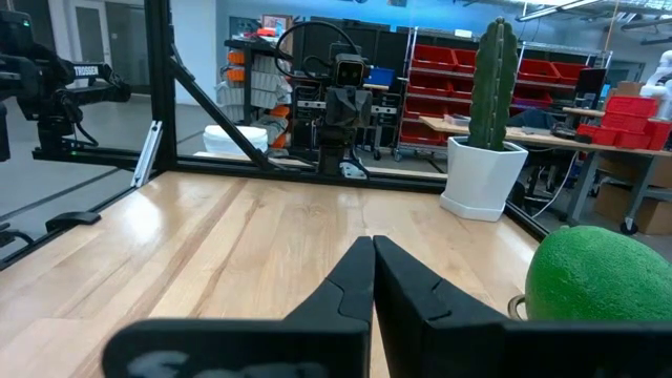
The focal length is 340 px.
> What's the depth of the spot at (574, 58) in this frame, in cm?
Roughly 444.3 centimetres.
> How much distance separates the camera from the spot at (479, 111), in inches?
Roughly 24.5 inches.
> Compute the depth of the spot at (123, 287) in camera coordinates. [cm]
Roughly 36.3 centimetres.
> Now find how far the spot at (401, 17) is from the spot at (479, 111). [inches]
Roughly 181.7 inches.
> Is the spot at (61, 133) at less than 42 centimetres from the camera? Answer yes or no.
No.
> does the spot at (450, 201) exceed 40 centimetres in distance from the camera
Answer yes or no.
Yes.
